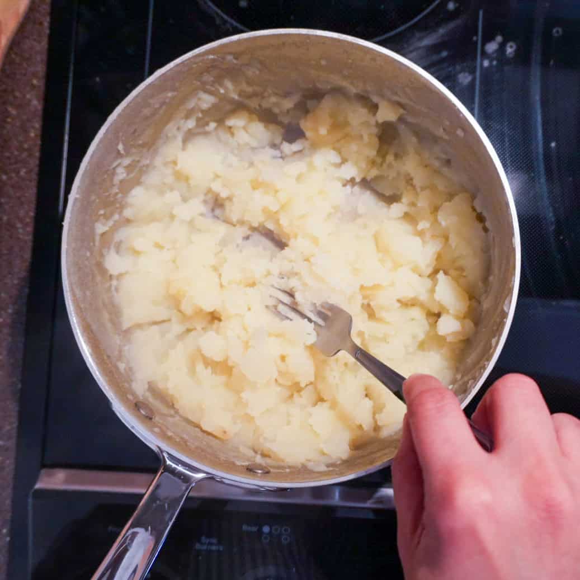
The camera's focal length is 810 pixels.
Measured point to point, the fork handle @ 396,388 and the pan interior @ 230,90 are 0.170 m apart.
Taking depth into account, the fork @ 341,340 and the mashed potato @ 307,249 are 0.051 m apart.
Checking the mashed potato against the fork handle @ 396,388, the one with less depth is the fork handle.
Side to side, the width of the fork @ 341,340 is about 0.020 m.
